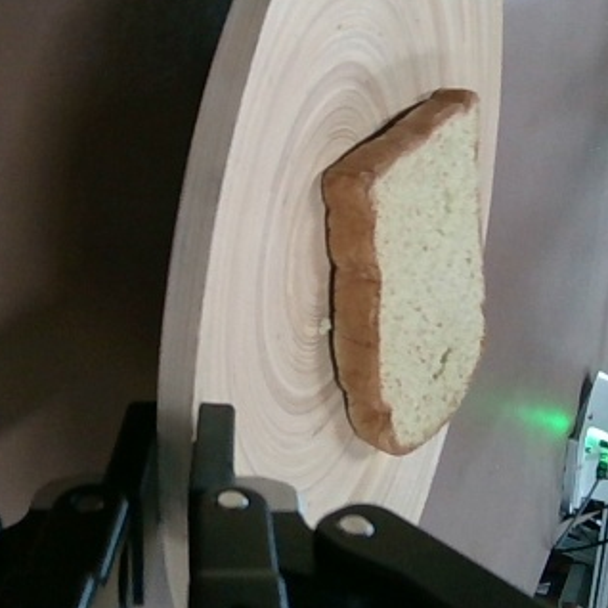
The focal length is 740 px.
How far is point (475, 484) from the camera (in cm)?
62.5
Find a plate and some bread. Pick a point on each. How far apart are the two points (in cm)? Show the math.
Plate: pixel (350, 111), depth ≈ 28.1 cm
Bread: pixel (429, 283), depth ≈ 31.7 cm
Offset across the image ≈ 8.0 cm
Depth offset = 31.7 - 28.1 = 3.6 cm
Distance = √(offset across the image² + depth offset²) = √(8.0² + 3.6²) = 8.8 cm
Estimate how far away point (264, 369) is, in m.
0.25
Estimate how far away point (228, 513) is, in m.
0.12
